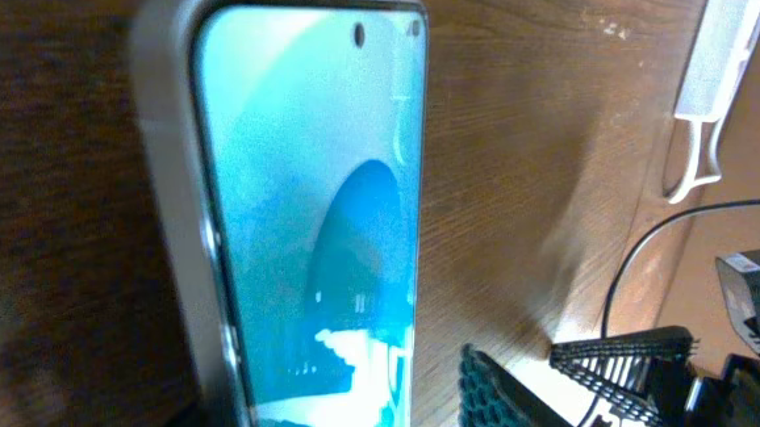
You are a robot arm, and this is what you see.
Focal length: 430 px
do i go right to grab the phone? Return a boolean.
False
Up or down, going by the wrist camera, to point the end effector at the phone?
Up
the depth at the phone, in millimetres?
Roughly 65 millimeters
